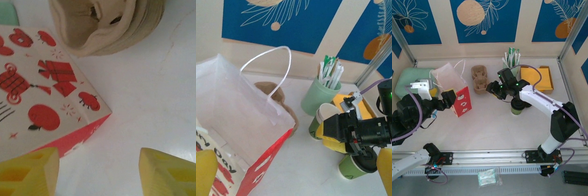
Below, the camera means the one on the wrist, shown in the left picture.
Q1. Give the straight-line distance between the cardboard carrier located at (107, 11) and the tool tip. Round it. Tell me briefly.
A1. Roughly 16 centimeters.

